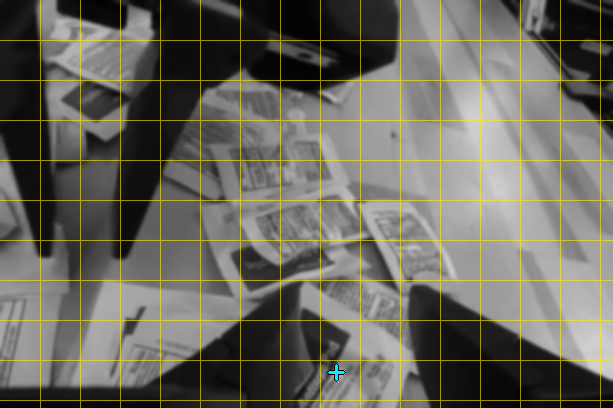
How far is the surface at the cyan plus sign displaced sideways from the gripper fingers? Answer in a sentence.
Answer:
Measured sideways from the fingers, the position of the surface at the cyan plus sign is 0.2 inches to the left.
